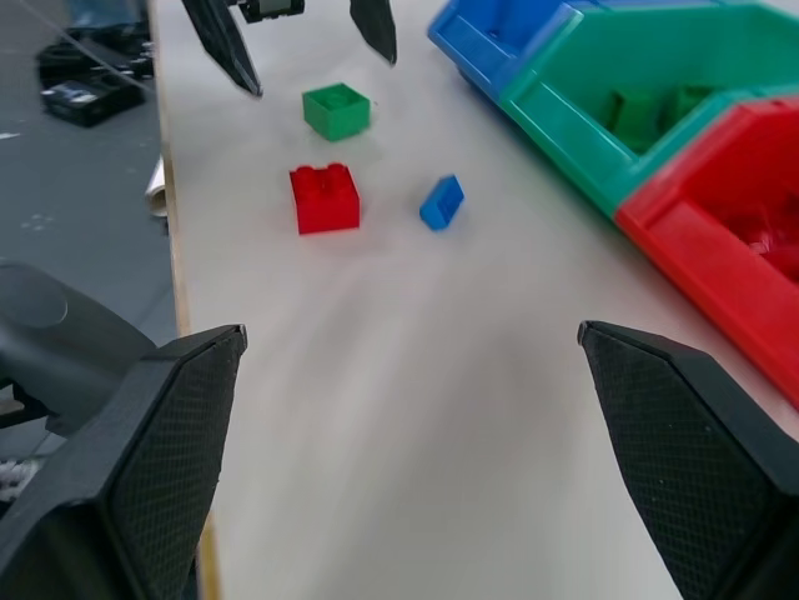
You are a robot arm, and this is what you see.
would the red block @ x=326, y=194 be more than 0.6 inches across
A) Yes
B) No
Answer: A) Yes
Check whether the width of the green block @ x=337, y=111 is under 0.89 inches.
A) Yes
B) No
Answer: B) No
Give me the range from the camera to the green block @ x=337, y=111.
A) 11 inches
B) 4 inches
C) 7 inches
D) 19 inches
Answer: A) 11 inches
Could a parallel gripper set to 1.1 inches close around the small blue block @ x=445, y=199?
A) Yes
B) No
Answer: A) Yes
